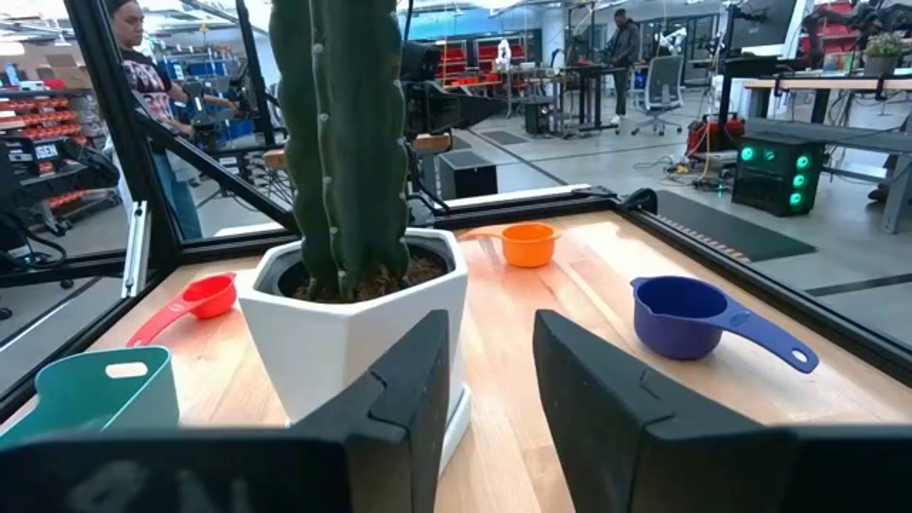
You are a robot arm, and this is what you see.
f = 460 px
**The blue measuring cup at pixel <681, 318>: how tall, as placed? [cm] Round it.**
5 cm.

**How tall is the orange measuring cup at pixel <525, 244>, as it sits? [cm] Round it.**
4 cm.

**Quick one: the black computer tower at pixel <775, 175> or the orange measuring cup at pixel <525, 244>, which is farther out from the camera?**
The black computer tower.

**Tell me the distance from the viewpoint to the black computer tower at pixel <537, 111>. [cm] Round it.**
602 cm.

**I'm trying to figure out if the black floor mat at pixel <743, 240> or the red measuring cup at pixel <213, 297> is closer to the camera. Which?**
The red measuring cup.

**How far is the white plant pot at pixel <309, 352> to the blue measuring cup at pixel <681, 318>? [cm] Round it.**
29 cm.

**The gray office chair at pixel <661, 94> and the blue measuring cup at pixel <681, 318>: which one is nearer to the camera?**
The blue measuring cup.

